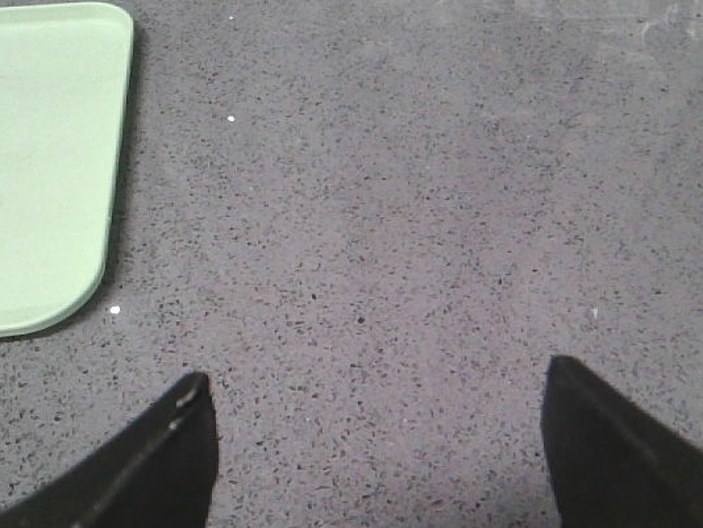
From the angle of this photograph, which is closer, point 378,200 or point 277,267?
point 277,267

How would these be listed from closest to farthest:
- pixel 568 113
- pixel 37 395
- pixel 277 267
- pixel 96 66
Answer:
pixel 37 395
pixel 277 267
pixel 568 113
pixel 96 66

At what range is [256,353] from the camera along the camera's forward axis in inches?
11.98

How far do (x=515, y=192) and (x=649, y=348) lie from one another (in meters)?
0.11

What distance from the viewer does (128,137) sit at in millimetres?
394

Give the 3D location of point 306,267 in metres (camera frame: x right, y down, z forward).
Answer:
(-0.023, 0.002, 0.333)

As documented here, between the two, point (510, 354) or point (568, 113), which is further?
point (568, 113)

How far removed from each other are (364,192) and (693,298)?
0.18 meters

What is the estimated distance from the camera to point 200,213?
35.6 cm

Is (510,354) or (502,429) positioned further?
(510,354)

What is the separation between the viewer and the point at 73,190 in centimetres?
36.4

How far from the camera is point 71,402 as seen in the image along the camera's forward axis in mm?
291

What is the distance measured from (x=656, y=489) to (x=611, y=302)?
0.858 feet

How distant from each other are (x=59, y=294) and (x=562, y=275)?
24.9 cm

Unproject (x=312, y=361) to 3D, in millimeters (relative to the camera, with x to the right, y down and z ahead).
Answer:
(-18, 45, 301)

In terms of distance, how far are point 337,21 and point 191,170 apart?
0.17m

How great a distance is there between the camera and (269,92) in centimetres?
41.9

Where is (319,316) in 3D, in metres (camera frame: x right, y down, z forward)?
(-0.016, 0.025, 0.315)

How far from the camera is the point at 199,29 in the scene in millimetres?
463

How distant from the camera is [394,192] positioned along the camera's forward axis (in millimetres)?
364

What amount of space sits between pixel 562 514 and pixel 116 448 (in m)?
0.07

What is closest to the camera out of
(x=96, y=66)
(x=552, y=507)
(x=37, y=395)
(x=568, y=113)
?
(x=552, y=507)

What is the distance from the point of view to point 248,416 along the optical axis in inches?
11.25
